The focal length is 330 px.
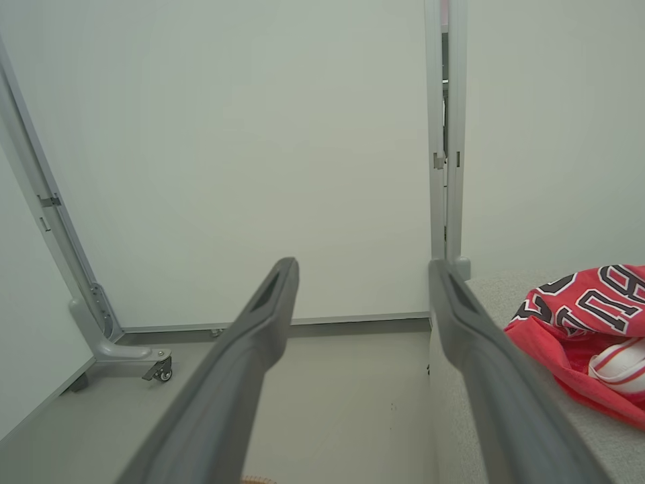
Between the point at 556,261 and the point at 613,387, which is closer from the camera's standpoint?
the point at 613,387

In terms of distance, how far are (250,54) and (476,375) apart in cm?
79.2

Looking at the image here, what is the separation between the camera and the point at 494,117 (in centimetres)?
68.1

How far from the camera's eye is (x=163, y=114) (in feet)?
2.574

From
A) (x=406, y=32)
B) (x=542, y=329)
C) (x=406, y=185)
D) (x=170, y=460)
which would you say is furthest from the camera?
(x=406, y=185)

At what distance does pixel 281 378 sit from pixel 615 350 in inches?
29.32

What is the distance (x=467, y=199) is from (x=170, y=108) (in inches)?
28.32

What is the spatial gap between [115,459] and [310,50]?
3.118 feet

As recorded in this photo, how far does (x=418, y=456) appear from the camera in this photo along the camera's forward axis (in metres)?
0.600

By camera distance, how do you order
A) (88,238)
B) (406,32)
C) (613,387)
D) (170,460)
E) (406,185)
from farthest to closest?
(88,238) → (406,185) → (406,32) → (613,387) → (170,460)

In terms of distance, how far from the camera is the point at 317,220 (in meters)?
0.830

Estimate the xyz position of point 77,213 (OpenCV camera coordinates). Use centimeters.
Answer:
(-65.2, -7.6, 92.0)

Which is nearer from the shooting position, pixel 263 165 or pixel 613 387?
pixel 613 387

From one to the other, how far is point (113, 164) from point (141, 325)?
1.592 feet

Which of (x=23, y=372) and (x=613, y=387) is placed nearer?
(x=613, y=387)

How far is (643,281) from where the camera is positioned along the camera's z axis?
10.04 inches

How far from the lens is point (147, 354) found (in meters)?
0.912

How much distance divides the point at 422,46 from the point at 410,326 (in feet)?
2.353

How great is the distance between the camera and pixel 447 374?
0.402 metres

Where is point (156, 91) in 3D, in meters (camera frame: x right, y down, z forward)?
(-0.373, -0.339, 0.766)

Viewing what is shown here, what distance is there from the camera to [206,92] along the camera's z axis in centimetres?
75.1

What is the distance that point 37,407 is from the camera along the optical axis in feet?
2.515

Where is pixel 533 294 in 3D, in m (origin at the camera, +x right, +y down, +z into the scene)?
(0.228, 0.056, 0.336)
